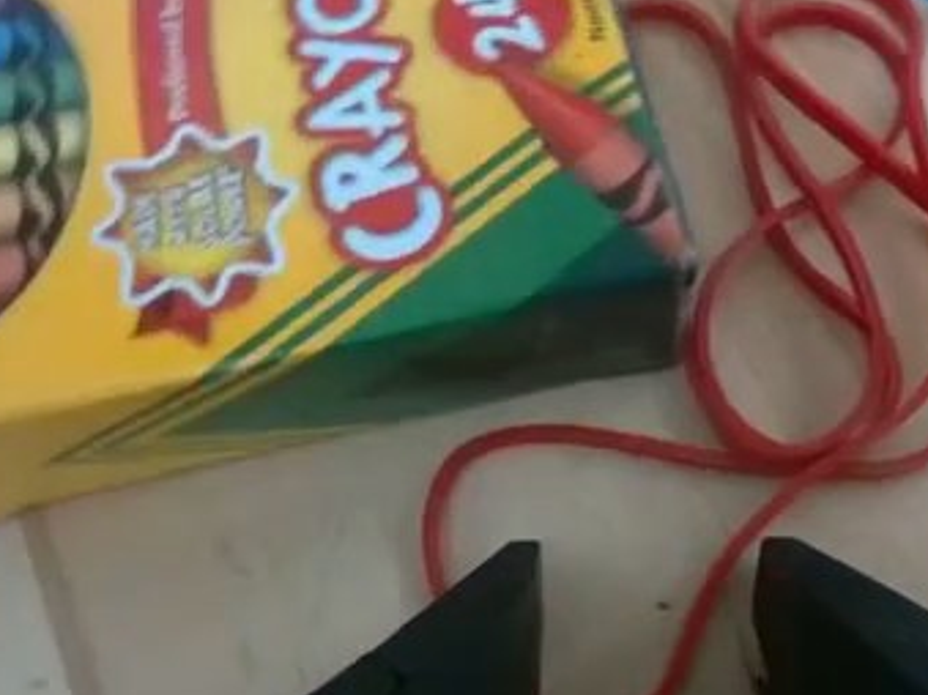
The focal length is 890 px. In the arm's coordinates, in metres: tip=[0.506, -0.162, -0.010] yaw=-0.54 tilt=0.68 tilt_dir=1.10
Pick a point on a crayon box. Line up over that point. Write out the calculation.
Crayon box: pixel (192, 184)
Where the gripper would land: (662, 581)
Offset right in the image ≈ -0.052 m
Offset up in the image ≈ 0.040 m
Image right, in the arm's axes = (cos(yaw), sin(yaw)) = (cos(-0.54), sin(-0.54)) = (0.858, -0.514)
Image up, in the arm's axes = (-sin(yaw), cos(yaw)) = (0.514, 0.858)
Move = offset right × image right + offset up × image up = -0.052 × (0.858, -0.514) + 0.040 × (0.514, 0.858) = (-0.024, 0.061) m
Target = tip + move = (0.506, -0.162) + (-0.024, 0.061) = (0.482, -0.101) m
Length of the move = √((-0.024)² + 0.061²) = 0.066 m
Lined up before the move (within 0.02 m)? 0.066 ≥ 0.02, so no
